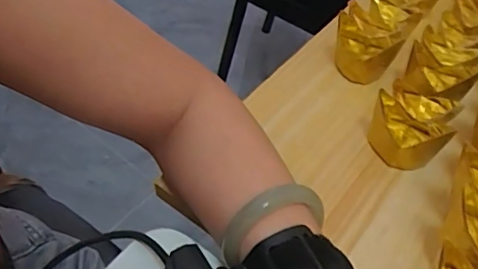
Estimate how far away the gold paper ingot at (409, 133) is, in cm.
36.8
